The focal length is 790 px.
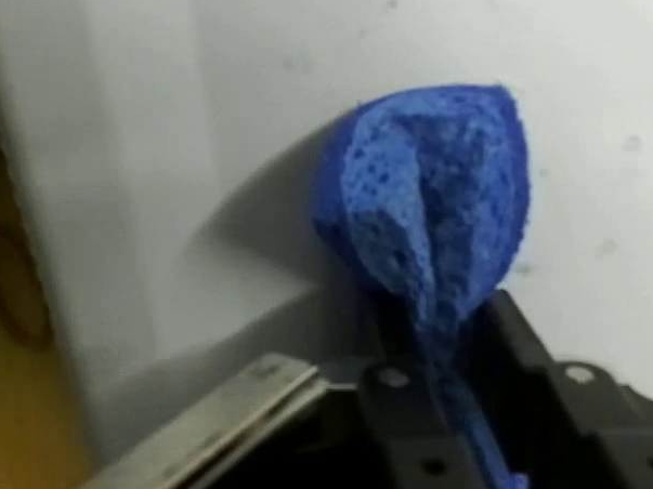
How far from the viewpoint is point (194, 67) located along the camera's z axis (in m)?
0.160

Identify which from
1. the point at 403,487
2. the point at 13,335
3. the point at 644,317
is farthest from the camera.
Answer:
the point at 13,335

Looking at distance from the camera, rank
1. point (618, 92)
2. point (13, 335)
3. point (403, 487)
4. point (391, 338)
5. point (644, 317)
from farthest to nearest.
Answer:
point (13, 335) > point (644, 317) > point (618, 92) > point (391, 338) > point (403, 487)

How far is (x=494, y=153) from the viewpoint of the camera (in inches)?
5.79

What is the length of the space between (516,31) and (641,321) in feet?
0.259

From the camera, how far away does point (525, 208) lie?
0.505 ft

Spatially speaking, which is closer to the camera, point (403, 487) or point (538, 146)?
point (403, 487)

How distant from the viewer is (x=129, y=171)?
6.52 inches

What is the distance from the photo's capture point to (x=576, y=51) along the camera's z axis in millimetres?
168

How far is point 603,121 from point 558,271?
0.036m

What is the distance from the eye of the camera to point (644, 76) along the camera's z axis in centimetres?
17.1

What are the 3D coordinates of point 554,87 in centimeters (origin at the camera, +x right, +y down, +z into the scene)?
(4.8, -3.3, 17.0)

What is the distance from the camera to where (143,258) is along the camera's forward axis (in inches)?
6.81

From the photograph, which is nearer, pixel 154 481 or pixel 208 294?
pixel 154 481

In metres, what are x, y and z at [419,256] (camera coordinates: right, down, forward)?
(0.017, 0.002, 0.147)

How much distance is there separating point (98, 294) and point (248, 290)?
0.033m

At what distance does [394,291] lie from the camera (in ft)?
0.494

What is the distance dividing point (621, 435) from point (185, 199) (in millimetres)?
101

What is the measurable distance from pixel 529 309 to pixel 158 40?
0.341 ft

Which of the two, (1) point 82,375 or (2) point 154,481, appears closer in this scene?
(2) point 154,481

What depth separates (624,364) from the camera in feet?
0.653

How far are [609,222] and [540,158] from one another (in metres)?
0.024

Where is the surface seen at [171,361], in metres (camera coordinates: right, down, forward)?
(-0.036, 0.027, 0.183)
